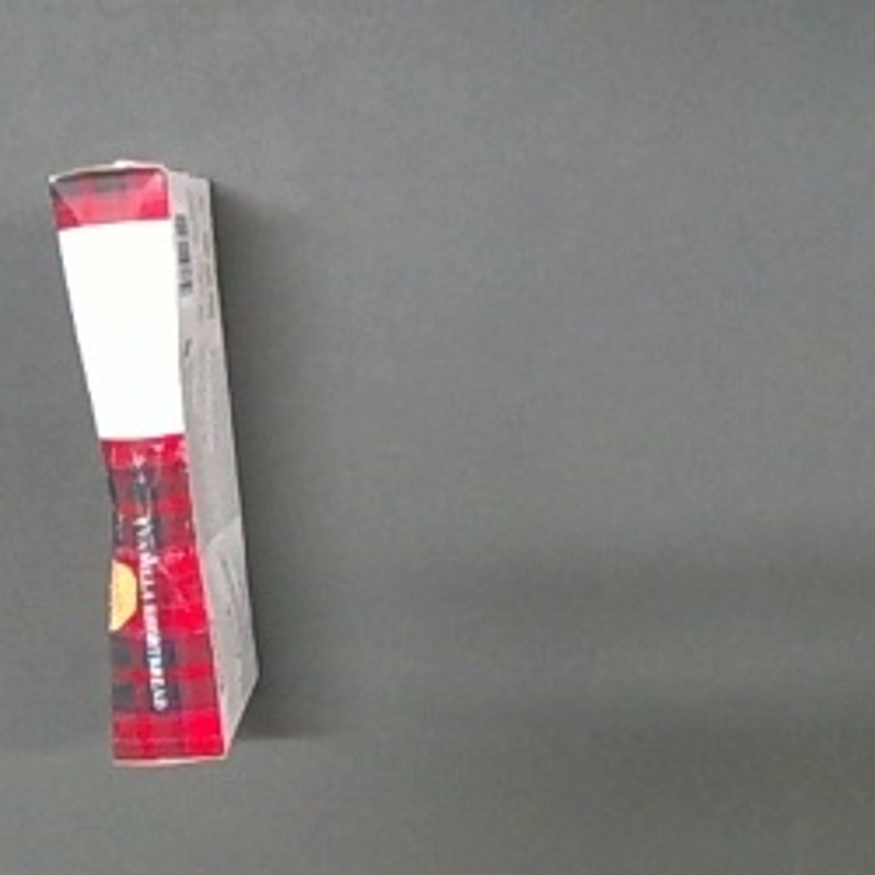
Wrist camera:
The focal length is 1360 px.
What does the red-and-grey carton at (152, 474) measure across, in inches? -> Probably around 2.0 inches.
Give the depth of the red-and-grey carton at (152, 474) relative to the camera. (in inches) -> It's roughly 18.6 inches from the lens.
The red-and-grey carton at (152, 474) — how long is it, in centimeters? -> About 21.3 centimeters.
